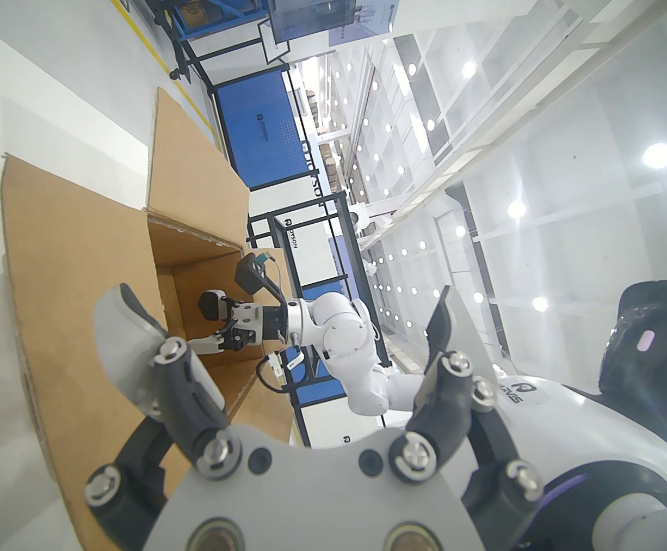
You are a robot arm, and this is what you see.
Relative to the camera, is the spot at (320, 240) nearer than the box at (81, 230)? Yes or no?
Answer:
No.
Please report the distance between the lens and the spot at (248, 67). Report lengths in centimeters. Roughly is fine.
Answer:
321 centimeters.
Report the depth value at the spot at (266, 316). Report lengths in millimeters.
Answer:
406 millimeters.
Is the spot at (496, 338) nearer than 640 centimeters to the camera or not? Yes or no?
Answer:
Yes.
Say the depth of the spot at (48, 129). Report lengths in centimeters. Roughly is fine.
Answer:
28 centimeters.
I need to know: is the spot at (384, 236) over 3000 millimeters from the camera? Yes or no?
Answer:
Yes.
